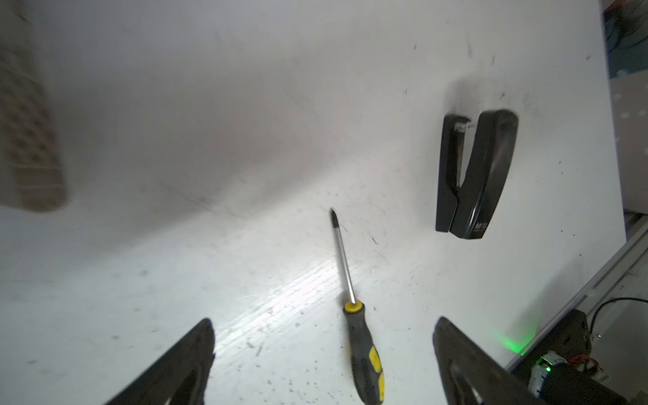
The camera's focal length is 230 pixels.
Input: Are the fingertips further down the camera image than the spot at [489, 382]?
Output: No.
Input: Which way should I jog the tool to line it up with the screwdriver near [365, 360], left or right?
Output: Right.
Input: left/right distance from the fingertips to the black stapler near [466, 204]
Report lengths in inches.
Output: Right 4.8 in.
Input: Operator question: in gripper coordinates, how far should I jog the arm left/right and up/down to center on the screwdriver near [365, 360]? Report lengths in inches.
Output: Right 1.4 in, down 4.0 in.
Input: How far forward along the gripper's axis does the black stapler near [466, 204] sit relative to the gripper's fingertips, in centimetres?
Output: Around 10.6 cm.
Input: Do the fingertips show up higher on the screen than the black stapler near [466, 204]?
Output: No.
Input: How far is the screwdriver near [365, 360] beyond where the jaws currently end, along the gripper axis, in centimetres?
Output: Around 4.4 cm.
